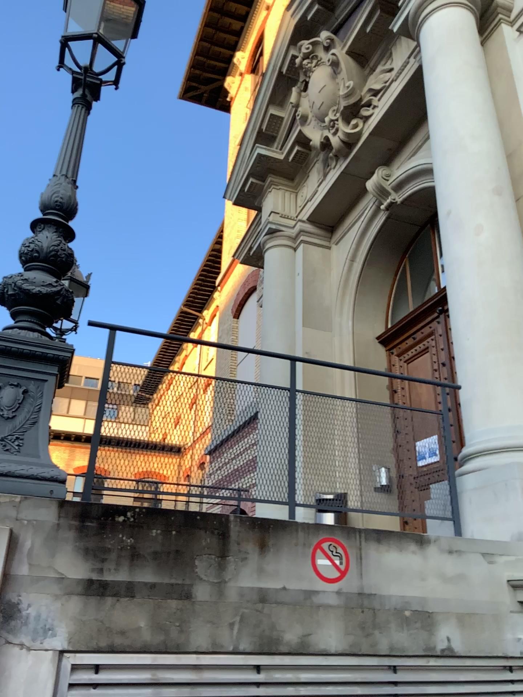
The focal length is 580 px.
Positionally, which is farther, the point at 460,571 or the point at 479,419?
the point at 479,419

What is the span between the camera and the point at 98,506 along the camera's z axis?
240cm

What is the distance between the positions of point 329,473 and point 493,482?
1057 mm

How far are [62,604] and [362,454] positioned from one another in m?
1.84

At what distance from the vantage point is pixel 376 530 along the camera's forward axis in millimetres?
2879

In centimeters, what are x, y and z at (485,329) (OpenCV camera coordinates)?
(155, -8, 397)

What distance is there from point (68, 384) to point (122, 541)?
2.77 feet

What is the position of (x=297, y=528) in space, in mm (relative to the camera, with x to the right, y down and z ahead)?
(168, 863, 2656)

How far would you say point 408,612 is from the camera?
2.68 meters

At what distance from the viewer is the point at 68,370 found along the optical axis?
9.25 ft

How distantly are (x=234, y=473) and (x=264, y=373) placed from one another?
0.61 meters

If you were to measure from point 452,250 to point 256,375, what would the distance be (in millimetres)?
2067

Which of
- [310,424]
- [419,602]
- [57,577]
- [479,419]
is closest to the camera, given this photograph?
[57,577]

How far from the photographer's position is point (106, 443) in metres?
2.89

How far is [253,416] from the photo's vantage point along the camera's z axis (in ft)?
10.7

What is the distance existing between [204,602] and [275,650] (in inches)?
14.8

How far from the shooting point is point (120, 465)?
2908 mm

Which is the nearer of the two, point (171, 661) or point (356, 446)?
point (171, 661)

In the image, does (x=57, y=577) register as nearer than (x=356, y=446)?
Yes

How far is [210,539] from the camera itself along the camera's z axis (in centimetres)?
250

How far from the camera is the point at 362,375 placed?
3555mm

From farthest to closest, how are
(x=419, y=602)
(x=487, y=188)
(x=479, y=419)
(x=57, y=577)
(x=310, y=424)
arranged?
(x=487, y=188), (x=479, y=419), (x=310, y=424), (x=419, y=602), (x=57, y=577)

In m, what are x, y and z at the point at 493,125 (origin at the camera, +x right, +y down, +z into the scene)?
(1.89, -1.76, 4.68)
